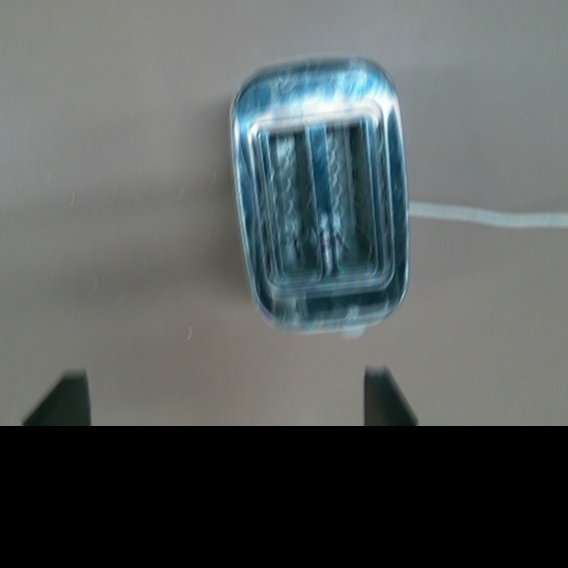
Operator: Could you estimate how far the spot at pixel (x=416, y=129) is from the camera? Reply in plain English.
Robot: I'd say 59.2 cm.
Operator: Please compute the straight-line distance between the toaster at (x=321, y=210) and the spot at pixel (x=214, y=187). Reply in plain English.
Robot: The distance is about 21.5 cm.
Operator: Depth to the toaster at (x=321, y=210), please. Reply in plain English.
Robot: The camera is 42.5 cm from the toaster at (x=321, y=210).
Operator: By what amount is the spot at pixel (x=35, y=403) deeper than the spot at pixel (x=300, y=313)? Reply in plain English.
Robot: Close to 20.0 cm.
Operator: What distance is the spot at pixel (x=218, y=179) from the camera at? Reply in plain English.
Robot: It's 59.6 cm away.
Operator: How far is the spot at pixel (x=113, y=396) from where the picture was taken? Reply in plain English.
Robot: Its depth is about 64.4 cm.
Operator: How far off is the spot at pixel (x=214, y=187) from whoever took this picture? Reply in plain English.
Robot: 59.7 cm.
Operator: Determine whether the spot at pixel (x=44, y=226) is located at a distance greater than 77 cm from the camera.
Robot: no
